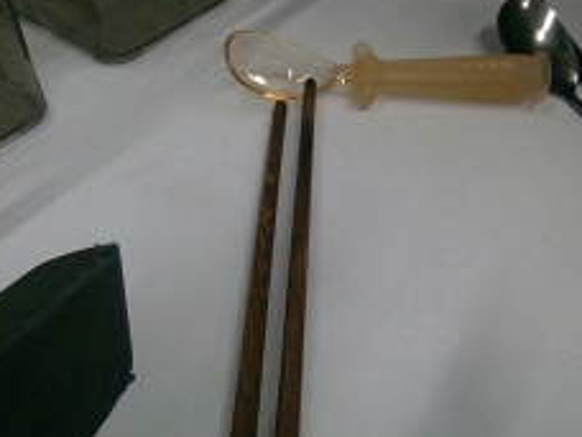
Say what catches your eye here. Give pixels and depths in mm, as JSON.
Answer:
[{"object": "amber plastic spoon", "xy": [445, 77], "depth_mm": 216}]

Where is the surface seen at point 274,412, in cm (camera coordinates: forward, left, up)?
(14.0, 0.4, -4.9)

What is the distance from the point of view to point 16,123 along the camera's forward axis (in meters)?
0.196

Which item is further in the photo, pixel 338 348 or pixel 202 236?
pixel 202 236

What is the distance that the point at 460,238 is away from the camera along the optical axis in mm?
179

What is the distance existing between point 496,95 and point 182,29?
13.6cm

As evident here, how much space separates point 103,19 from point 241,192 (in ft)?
0.287

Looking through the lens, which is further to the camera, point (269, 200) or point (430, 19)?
point (430, 19)

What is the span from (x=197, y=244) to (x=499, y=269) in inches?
3.74

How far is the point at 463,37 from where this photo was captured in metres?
0.258

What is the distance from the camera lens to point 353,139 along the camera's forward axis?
0.207 meters

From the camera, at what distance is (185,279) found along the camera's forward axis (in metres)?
0.165

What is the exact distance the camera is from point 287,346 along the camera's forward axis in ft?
0.490

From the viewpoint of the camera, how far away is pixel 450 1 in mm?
279

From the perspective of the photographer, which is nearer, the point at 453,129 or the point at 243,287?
the point at 243,287

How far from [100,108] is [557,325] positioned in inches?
6.82

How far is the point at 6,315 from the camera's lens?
0.065 metres

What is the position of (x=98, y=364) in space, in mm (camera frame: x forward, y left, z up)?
(77, 26, -20)
